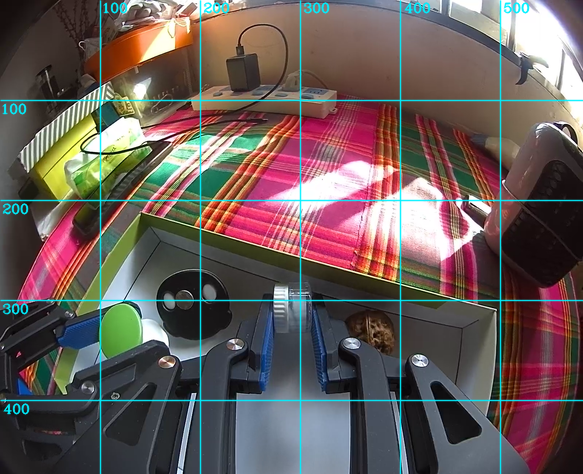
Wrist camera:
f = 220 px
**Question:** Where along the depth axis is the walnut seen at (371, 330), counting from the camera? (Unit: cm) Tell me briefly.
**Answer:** 9.8 cm.

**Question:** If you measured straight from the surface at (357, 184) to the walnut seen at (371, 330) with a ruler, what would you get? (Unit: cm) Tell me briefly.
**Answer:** 13.6 cm

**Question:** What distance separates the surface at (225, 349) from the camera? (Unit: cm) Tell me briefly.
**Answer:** Roughly 7.5 cm from the viewpoint.

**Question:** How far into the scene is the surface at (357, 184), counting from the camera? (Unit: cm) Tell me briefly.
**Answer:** I'd estimate 19.3 cm.

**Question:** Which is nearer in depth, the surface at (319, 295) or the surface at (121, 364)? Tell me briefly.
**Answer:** I'd say the surface at (121, 364).

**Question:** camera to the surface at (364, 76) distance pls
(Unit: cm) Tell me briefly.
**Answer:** It's roughly 30.6 cm from the lens.

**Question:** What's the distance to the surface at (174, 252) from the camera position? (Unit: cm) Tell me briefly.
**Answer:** I'd estimate 15.7 cm.

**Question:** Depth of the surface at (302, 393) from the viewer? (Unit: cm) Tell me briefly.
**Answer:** About 10.2 cm.

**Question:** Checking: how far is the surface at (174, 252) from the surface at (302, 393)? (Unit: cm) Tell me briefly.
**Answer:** Straight line: 13.3 cm.

